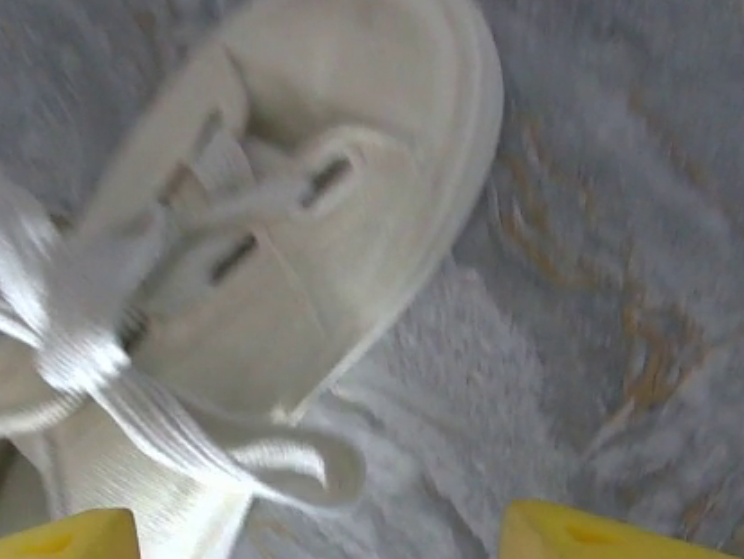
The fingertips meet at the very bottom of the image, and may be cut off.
Q: Robot self-check: advance 14cm in gripper direction; still short of the loose half-knot at (x=80, y=363)? Write 1 for yes and 0 for no.
A: 0
Q: The loose half-knot at (x=80, y=363), left of the hand or right of it? Reply in plain English.
A: To grasp the loose half-knot at (x=80, y=363), the jaws have to slide left.
